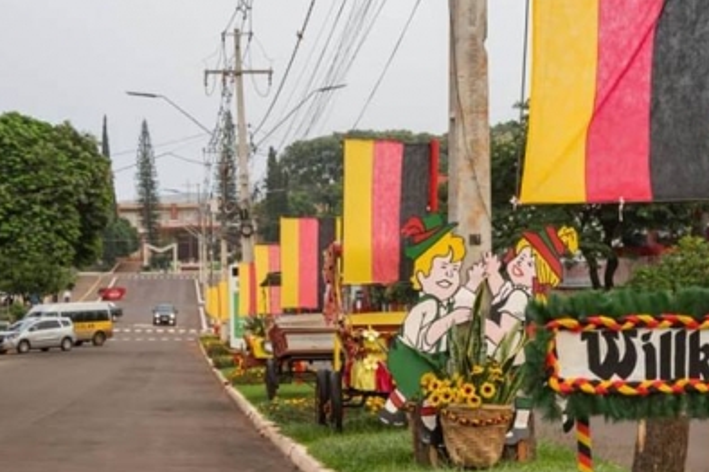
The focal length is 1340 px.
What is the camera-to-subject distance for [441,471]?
11.8 meters

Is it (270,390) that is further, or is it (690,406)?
(270,390)

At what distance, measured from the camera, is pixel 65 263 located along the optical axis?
58.1 m

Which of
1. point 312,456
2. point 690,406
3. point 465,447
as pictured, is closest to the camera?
point 690,406

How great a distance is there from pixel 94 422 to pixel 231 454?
5.32 metres

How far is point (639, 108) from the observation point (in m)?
8.23

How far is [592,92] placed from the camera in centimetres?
832

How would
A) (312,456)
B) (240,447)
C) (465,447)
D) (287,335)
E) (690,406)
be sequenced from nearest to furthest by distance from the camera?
(690,406) → (465,447) → (312,456) → (240,447) → (287,335)

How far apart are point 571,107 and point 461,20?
4552 mm

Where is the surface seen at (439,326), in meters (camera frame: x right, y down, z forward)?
(0.78, 0.83, 12.25)

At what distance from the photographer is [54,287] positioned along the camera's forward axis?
6368 centimetres

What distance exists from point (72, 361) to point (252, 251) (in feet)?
30.6

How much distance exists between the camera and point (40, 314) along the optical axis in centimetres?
6693

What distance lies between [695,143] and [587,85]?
2.48 ft

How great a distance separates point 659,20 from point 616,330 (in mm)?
2541

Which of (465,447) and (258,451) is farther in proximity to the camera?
(258,451)

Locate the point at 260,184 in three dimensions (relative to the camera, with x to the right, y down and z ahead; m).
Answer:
(-5.41, -2.94, 77.35)

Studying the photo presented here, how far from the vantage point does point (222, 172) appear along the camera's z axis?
194 feet

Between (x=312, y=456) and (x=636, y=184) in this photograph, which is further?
(x=312, y=456)

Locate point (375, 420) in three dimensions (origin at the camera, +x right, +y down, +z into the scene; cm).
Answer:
(28, 248, 1802)

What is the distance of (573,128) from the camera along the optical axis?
8349mm

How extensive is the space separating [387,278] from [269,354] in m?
8.85

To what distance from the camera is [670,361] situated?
6.54m
